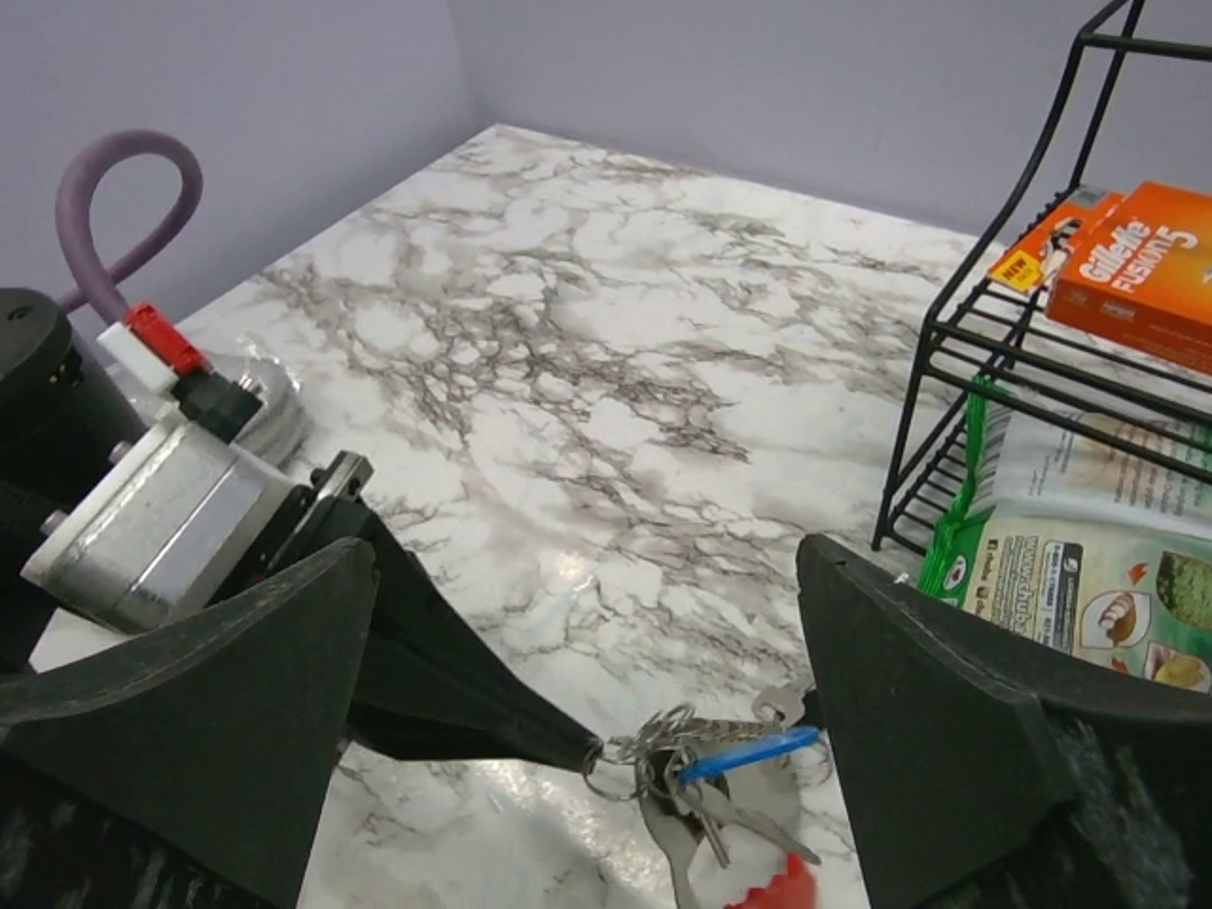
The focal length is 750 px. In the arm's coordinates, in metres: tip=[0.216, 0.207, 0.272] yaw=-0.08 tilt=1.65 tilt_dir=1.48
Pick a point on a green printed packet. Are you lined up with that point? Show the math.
Green printed packet: at (1118, 595)
Where the gripper would land if it went straight down: (669, 905)
Gap right in the picture ≈ 0.206 m
Gap up in the picture ≈ 0.088 m
Picture right, in the arm's axes = (cos(yaw), sin(yaw)) = (cos(-0.08), sin(-0.08)) = (0.997, -0.080)
Picture up, in the arm's axes = (-sin(yaw), cos(yaw)) = (0.080, 0.997)
Move = gap right * picture right + gap up * picture up = 0.206 * (0.997, -0.080) + 0.088 * (0.080, 0.997) = (0.212, 0.071) m
Target = tip + move = (0.216, 0.207) + (0.212, 0.071) = (0.428, 0.278) m
Distance to move = sqrt(0.212^2 + 0.071^2) = 0.224 m
Lined up (within 0.02 m)? 0.224 >= 0.02, so no
